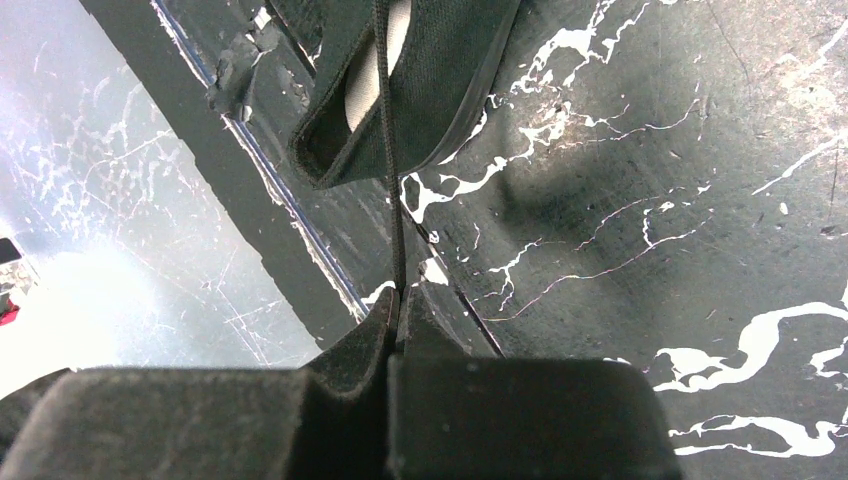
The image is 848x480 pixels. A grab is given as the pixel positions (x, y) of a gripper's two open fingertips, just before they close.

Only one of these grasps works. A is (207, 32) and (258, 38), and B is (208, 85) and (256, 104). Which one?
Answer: B

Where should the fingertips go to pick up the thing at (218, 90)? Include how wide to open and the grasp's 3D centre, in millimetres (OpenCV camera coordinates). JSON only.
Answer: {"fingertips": [[212, 71], [252, 105]], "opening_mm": 34, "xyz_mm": [-112, -91, 250]}

